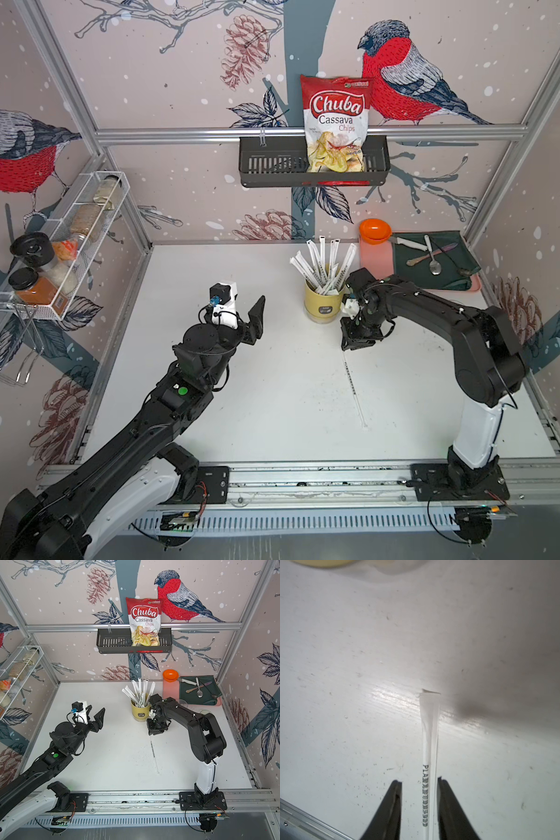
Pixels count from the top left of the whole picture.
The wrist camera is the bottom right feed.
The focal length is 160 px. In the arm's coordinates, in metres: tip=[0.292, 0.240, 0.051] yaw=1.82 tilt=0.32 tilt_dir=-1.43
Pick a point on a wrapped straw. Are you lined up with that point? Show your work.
Wrapped straw: at (429, 729)
Spot straight below the gripper: (434, 742)
Offset right in the image ≈ -0.004 m
Offset up in the image ≈ 0.011 m
Image right, in the arm's axes = (cos(yaw), sin(yaw)) = (cos(1.82), sin(1.82)) = (-0.247, 0.969)
Image up, in the arm's axes = (-sin(yaw), cos(yaw)) = (-0.969, -0.247)
Move = offset right * image right + offset up * image up = -0.004 * (-0.247, 0.969) + 0.011 * (-0.969, -0.247) = (-0.010, -0.007) m
Target = tip + move = (0.292, 0.240) + (-0.010, -0.007) = (0.282, 0.233) m
Distance to move = sqrt((-0.010)^2 + (-0.007)^2) = 0.012 m
Lined up (within 0.02 m)? 0.012 < 0.02, so yes
